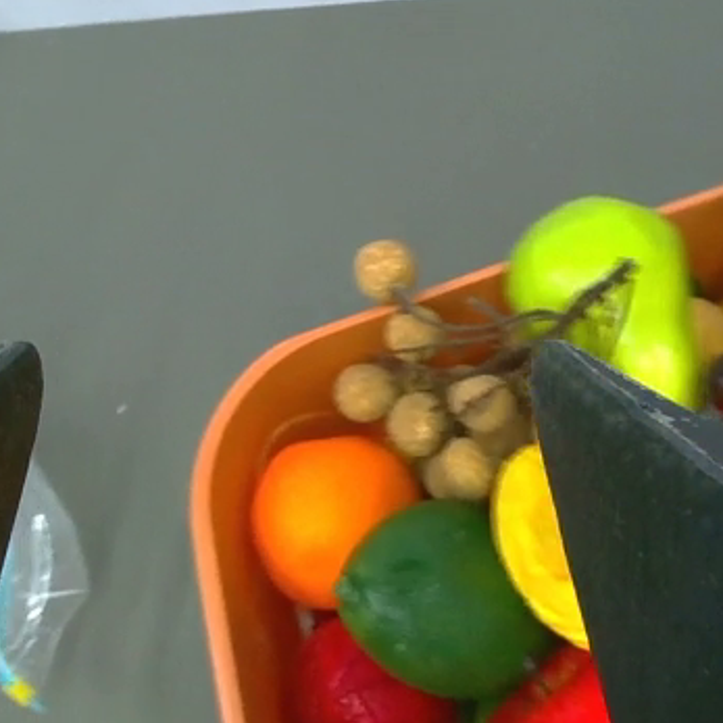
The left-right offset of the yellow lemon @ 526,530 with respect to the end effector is 7 cm right.
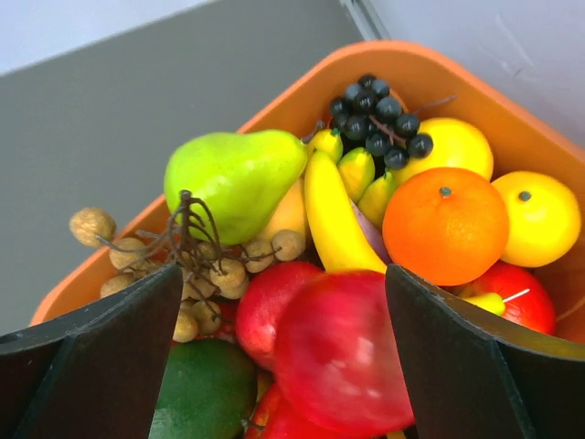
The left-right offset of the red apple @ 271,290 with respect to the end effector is 1 cm left.
